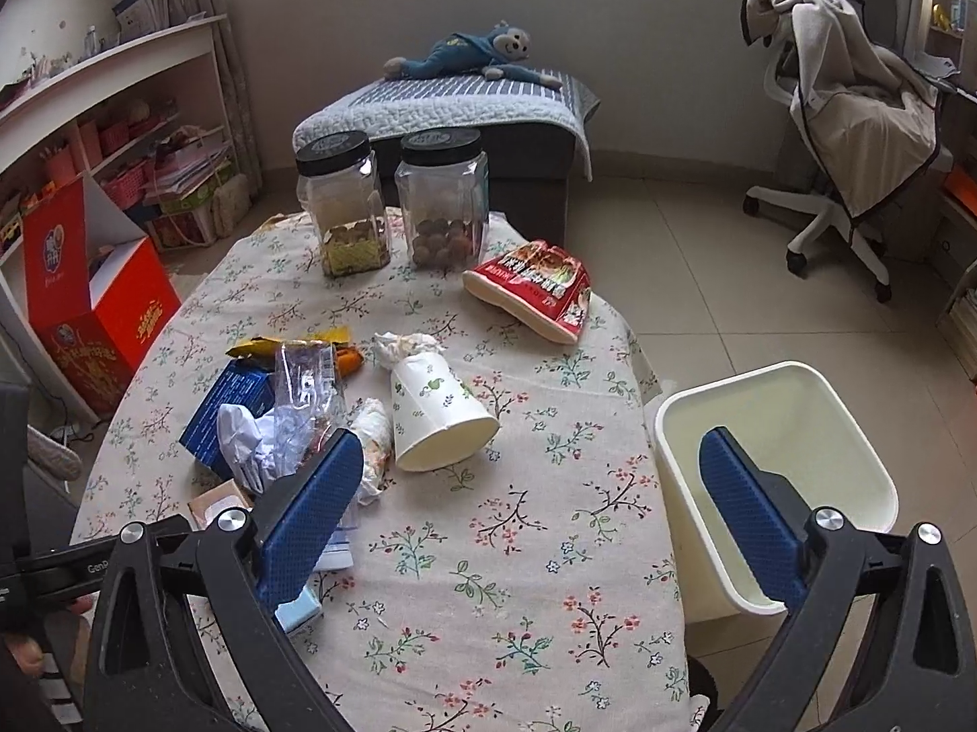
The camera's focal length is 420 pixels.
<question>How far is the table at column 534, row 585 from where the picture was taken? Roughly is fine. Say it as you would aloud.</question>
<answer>two hundred forty-three millimetres</answer>
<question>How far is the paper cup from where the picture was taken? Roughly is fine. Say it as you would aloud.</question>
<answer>two hundred eighty-seven millimetres</answer>
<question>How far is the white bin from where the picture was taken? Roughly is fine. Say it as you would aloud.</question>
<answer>four hundred ten millimetres</answer>
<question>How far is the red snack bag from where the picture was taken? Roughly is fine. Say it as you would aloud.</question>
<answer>four hundred fifteen millimetres</answer>
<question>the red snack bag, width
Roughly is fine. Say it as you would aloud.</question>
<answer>one hundred nineteen millimetres</answer>
